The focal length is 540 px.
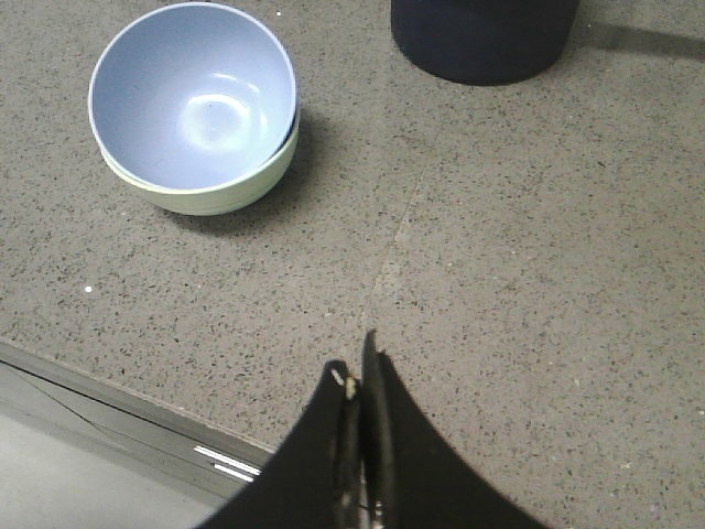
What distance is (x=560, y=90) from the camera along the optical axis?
450 mm

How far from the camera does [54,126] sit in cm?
44.6

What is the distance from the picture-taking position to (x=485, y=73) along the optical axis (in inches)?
17.55

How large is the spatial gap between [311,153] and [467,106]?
13.5 centimetres

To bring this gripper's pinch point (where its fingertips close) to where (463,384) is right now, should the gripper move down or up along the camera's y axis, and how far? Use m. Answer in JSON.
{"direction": "down", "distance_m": 0.045}

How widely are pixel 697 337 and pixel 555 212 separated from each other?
0.115 m

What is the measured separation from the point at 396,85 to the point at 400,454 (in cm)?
42.1

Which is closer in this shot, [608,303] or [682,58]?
[608,303]

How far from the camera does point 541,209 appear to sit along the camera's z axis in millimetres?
383

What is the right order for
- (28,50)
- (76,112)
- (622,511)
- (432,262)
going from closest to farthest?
(622,511) → (432,262) → (76,112) → (28,50)

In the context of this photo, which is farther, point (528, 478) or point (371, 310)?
point (371, 310)

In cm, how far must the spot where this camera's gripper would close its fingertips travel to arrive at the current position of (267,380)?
21.5

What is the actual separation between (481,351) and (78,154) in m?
0.337

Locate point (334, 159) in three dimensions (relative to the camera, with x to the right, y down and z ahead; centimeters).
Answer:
(-1.1, -7.1, 41.6)

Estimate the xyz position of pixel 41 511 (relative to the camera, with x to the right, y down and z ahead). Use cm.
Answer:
(-56.3, 47.5, 99.8)

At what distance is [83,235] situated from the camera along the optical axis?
15.14 inches

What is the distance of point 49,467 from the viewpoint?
3.417 ft

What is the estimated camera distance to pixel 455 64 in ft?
1.455

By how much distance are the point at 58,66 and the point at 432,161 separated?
1.133ft

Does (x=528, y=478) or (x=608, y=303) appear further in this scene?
(x=608, y=303)

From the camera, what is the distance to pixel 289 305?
0.348 meters

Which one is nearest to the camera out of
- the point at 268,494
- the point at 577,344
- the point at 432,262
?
the point at 268,494

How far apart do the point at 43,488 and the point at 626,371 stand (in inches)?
42.62

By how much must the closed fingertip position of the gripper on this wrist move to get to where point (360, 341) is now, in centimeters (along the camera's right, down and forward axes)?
(0.4, 2.3, 21.6)

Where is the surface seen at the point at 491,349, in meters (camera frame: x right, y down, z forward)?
(0.086, 0.059, 0.326)

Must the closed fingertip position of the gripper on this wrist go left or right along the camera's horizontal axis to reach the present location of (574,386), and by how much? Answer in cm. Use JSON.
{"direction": "right", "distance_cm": 12.6}

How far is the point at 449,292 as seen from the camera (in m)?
0.349
